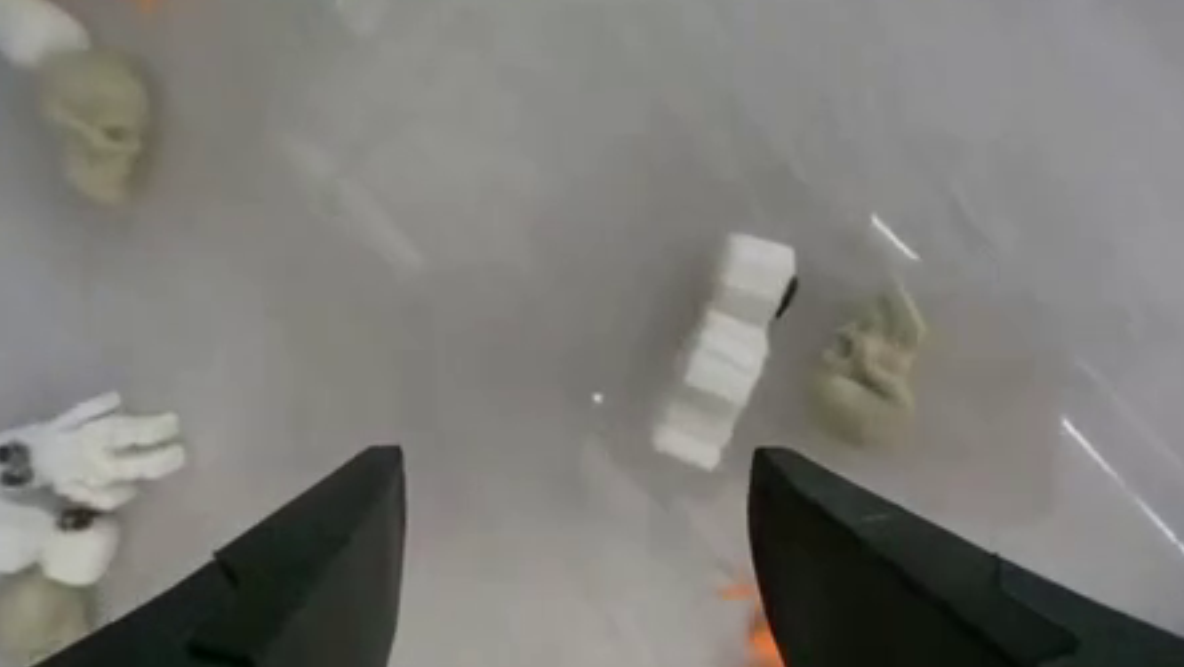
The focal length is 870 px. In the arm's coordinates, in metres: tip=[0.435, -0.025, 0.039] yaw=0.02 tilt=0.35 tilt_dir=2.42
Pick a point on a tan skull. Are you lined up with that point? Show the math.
Tan skull: at (873, 369)
Where the gripper would land: (633, 436)
Offset right in the picture ≈ 0.036 m
Offset up in the picture ≈ 0.013 m
Picture right, in the arm's axes = (cos(yaw), sin(yaw)) = (cos(0.02), sin(0.02)) = (1.000, 0.020)
Picture up, in the arm's axes = (-sin(yaw), cos(yaw)) = (-0.020, 1.000)
Move = offset right × picture right + offset up × picture up = 0.036 × (1.000, 0.020) + 0.013 × (-0.020, 1.000) = (0.036, 0.014) m
Goal = tip + move = (0.435, -0.025) + (0.036, 0.014) = (0.471, -0.011) m
Distance to move = √(0.036² + 0.014²) = 0.039 m
Lined up (within 0.02 m)? 0.039 ≥ 0.02, so no
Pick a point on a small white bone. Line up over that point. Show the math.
Small white bone: at (726, 356)
Where the gripper would land: (633, 436)
Offset right in the picture ≈ 0.014 m
Offset up in the picture ≈ 0.015 m
Picture right, in the arm's axes = (cos(yaw), sin(yaw)) = (cos(0.02), sin(0.02)) = (1.000, 0.020)
Picture up, in the arm's axes = (-sin(yaw), cos(yaw)) = (-0.020, 1.000)
Move = offset right × picture right + offset up × picture up = 0.014 × (1.000, 0.020) + 0.015 × (-0.020, 1.000) = (0.014, 0.015) m
Goal = tip + move = (0.435, -0.025) + (0.014, 0.015) = (0.449, -0.010) m
Distance to move = √(0.014² + 0.015²) = 0.021 m
Lined up before the move (within 0.02 m)? 0.021 ≥ 0.02, so no
